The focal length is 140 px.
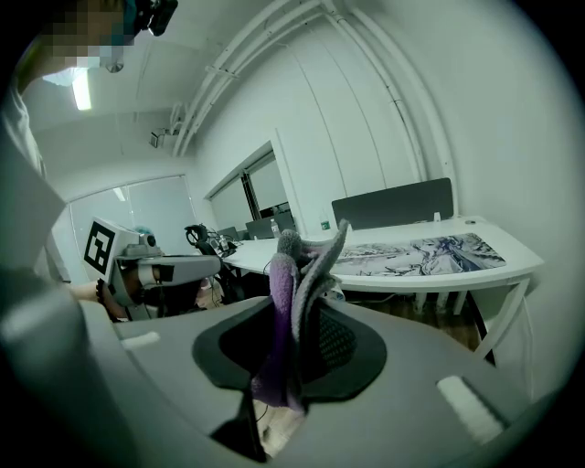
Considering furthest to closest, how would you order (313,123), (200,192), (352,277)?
(200,192)
(313,123)
(352,277)

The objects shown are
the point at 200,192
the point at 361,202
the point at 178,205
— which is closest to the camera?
the point at 361,202

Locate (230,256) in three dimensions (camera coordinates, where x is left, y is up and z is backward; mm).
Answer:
(634, -278, -1322)

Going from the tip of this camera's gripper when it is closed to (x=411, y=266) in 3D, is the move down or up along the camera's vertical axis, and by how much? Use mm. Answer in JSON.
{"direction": "down", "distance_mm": 82}

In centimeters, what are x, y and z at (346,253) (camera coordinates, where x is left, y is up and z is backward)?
(-27.9, -12.8, -68.3)

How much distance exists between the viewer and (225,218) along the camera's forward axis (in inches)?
99.83

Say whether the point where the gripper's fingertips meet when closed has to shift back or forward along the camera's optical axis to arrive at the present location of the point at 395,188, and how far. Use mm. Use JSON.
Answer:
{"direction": "forward", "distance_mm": 619}

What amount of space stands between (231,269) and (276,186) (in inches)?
42.88

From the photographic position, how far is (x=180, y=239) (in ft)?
7.516

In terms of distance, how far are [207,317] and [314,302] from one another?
6.4 centimetres

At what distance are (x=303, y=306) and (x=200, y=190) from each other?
3348mm

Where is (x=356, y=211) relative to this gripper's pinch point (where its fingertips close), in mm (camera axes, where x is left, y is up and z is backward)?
(-455, 178, -824)

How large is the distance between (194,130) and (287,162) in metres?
1.967

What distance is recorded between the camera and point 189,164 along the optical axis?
2.416m

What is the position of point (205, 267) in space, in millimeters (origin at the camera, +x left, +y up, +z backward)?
(107, -47, -149)

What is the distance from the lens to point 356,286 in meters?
0.462

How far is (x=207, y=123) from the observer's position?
72.91 inches

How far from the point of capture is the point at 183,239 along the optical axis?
2.326 m

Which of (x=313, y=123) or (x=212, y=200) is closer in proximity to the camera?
(x=313, y=123)

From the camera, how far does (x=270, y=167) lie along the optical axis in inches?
64.32

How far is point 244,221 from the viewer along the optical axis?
7.202 feet

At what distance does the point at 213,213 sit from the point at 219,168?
120.5 cm

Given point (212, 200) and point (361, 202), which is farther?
point (212, 200)

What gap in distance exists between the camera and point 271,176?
1.662 metres

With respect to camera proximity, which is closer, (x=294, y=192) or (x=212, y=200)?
(x=294, y=192)

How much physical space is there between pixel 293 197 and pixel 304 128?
64.3 cm

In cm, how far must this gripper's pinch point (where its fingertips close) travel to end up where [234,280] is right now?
108.9
